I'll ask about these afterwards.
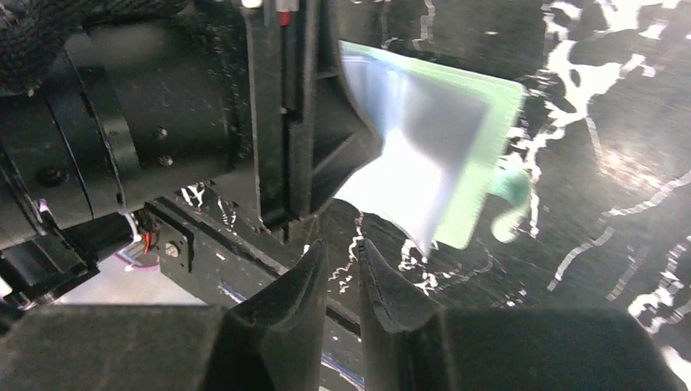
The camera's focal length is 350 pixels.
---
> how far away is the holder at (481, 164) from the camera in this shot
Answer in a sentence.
The camera's distance to the holder at (481, 164) comes out to 19.7 centimetres.
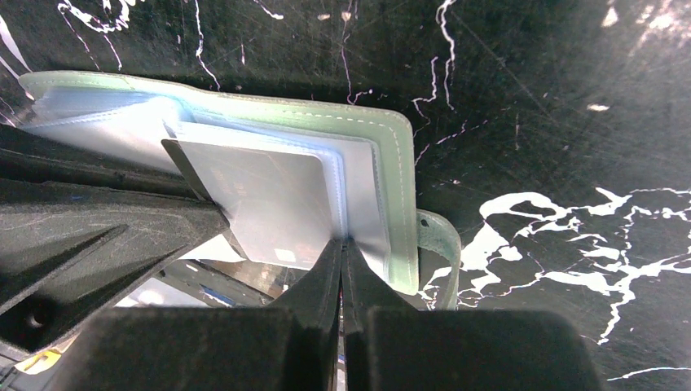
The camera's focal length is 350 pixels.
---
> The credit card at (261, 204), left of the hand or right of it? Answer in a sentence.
With the gripper as reference, the credit card at (261, 204) sits to the left.
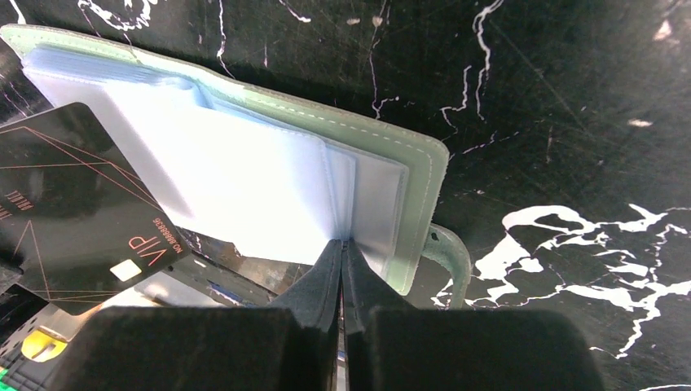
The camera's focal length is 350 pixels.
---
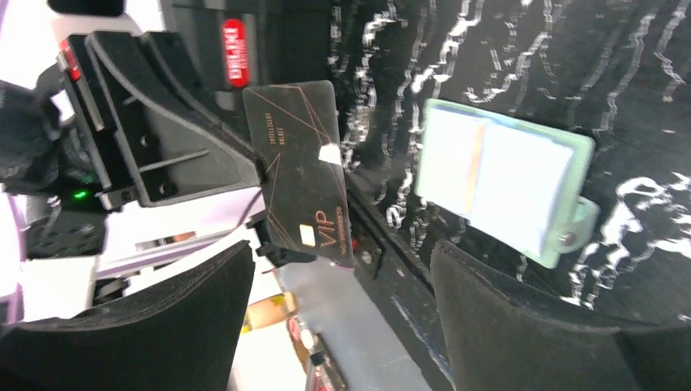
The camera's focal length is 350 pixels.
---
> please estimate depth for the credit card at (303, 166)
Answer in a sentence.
Along the camera's viewing axis, the credit card at (303, 166) is 16.2 centimetres out.
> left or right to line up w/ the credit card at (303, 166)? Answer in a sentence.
Measured against the claw, the credit card at (303, 166) lies left.
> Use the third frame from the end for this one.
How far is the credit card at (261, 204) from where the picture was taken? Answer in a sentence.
The credit card at (261, 204) sits 13.5 centimetres from the camera.
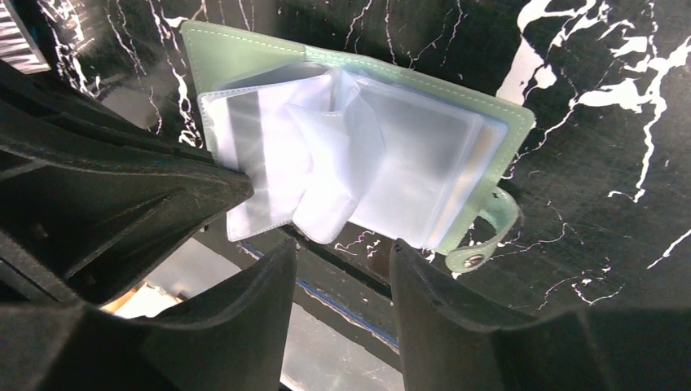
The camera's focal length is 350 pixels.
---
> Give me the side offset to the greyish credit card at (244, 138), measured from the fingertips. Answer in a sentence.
To be in line with the greyish credit card at (244, 138), the fingertips should slide 4.3 centimetres to the left.
